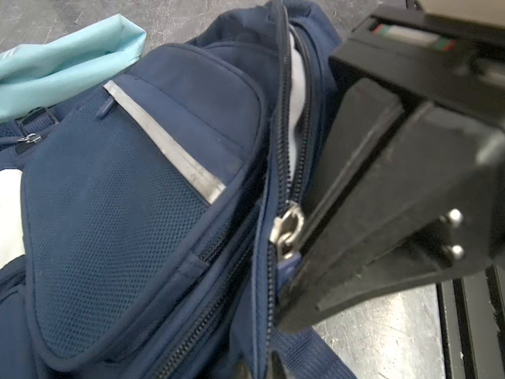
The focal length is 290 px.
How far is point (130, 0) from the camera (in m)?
0.494
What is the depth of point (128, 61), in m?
0.377
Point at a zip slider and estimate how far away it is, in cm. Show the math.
Location: (289, 224)
Edge pixels: (277, 256), (295, 202)
Size in pixels = sqrt((295 - 277)^2 + (256 - 202)^2) = 57 px
True size: about 1.8 cm
Depth = focal length * true size / size in pixels = 290 * 1.8 / 57 = 9.2 cm
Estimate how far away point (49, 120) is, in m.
0.320
